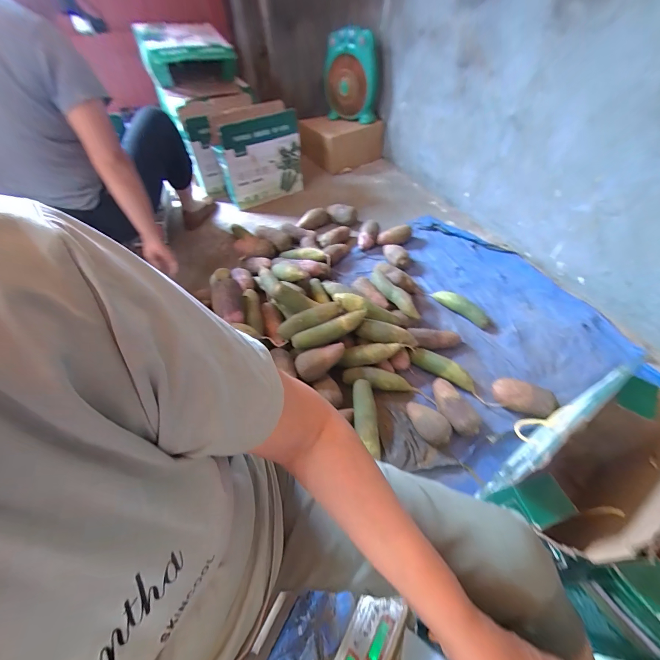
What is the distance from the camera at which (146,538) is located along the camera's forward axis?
0.579 ft

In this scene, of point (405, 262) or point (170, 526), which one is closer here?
point (170, 526)

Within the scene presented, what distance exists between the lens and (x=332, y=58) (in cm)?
135.9

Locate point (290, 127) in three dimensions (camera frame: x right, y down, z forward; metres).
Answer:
(-0.156, -0.790, 1.209)

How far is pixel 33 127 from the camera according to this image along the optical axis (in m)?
0.655

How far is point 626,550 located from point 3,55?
1228 mm

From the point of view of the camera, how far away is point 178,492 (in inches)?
7.71

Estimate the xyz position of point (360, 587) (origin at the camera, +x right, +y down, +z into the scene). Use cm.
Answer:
(3.5, 30.0, 36.1)

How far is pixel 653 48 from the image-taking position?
68.8 centimetres

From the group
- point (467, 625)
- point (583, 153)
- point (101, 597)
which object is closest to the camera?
point (101, 597)

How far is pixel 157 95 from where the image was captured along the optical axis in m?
1.152

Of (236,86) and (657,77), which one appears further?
(236,86)

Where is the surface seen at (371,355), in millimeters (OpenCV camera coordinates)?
(115, 71, 852)

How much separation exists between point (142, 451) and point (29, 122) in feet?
2.848

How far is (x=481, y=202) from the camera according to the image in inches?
49.88

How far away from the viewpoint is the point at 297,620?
0.585m

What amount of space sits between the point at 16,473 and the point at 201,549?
0.136m

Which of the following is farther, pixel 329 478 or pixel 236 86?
pixel 236 86

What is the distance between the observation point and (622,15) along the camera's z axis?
696mm

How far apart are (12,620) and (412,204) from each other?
161.4cm

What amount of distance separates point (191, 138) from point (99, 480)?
1335mm

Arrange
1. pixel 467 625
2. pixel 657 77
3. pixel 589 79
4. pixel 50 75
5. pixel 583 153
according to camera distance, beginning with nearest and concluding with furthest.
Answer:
pixel 467 625 < pixel 50 75 < pixel 657 77 < pixel 589 79 < pixel 583 153

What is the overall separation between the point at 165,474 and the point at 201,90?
4.425 ft
